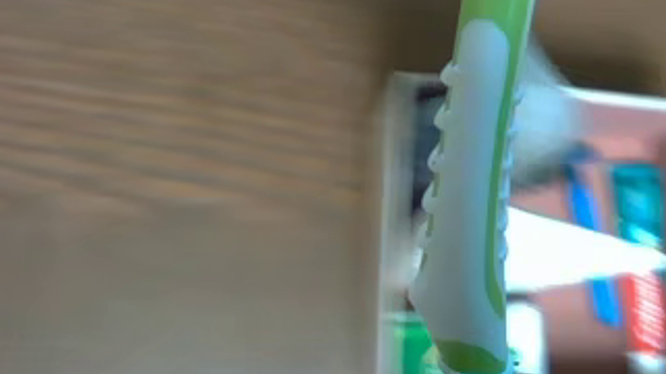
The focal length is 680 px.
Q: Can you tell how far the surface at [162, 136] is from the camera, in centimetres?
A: Approximately 41.3 centimetres
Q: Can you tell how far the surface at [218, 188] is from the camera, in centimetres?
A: Approximately 41.1 centimetres
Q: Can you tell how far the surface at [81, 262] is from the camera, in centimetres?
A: Approximately 40.1 centimetres
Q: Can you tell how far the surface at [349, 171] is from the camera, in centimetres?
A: Approximately 41.8 centimetres
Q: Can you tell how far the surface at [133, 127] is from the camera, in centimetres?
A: Approximately 41.3 centimetres
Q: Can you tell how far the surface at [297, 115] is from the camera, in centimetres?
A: Approximately 42.0 centimetres
